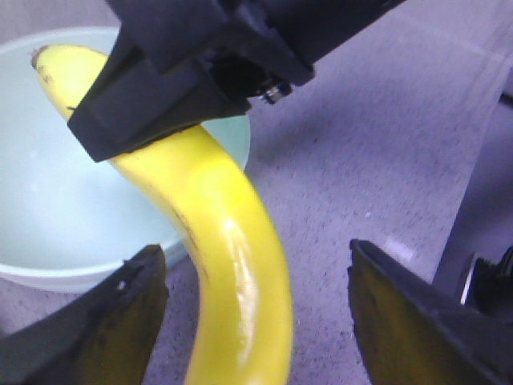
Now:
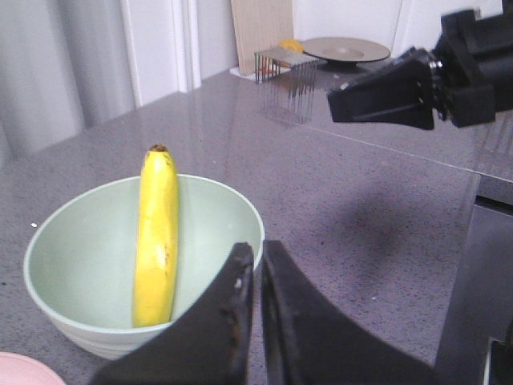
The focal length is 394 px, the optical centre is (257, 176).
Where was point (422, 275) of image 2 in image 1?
[426, 189]
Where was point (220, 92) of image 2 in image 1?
out of view
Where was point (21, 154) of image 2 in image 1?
out of view
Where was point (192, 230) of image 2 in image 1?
hidden
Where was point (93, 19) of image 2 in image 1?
out of view
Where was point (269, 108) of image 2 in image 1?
out of view
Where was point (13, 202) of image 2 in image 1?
out of view
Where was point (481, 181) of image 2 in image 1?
[508, 74]
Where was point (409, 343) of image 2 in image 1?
hidden
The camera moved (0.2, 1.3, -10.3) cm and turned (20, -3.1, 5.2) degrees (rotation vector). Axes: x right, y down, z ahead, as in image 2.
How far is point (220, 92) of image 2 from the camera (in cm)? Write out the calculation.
In image 1: out of view, so can't triangulate
Depth ≈ 87.4 cm
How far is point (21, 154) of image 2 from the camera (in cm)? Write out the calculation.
In image 1: out of view, so can't triangulate
Depth ≈ 63.1 cm
